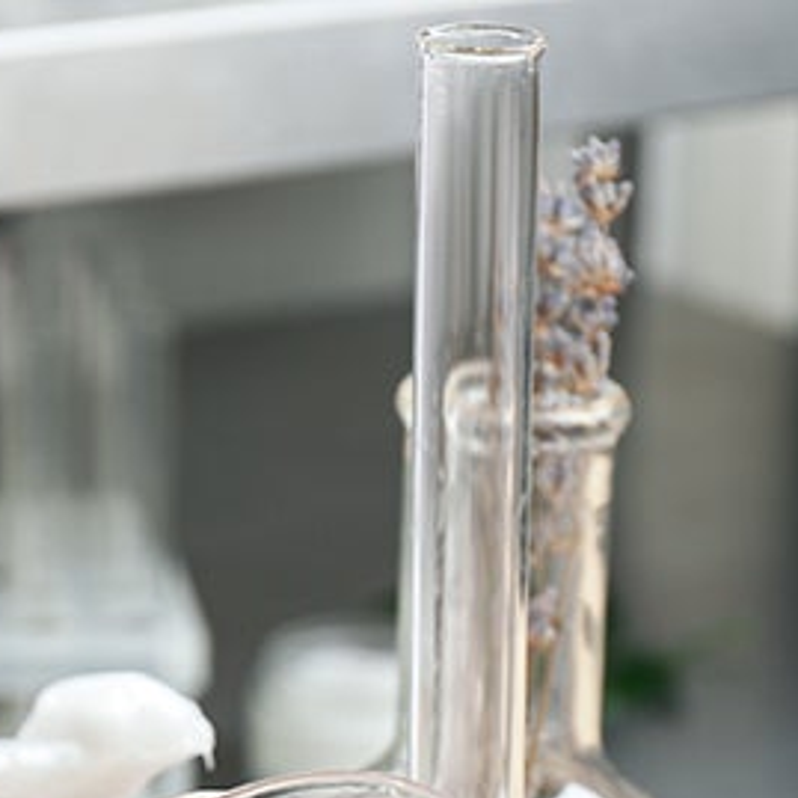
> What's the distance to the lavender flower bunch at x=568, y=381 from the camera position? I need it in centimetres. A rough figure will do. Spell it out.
seventy centimetres
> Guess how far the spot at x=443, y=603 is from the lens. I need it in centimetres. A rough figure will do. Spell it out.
sixty-eight centimetres
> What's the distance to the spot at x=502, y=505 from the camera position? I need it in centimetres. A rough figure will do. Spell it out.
sixty-seven centimetres
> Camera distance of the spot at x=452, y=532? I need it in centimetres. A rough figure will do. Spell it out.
sixty-seven centimetres
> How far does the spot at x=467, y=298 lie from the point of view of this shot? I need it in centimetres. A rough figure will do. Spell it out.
sixty-six centimetres
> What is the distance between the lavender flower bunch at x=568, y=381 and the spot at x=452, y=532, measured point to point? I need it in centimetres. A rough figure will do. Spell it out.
four centimetres
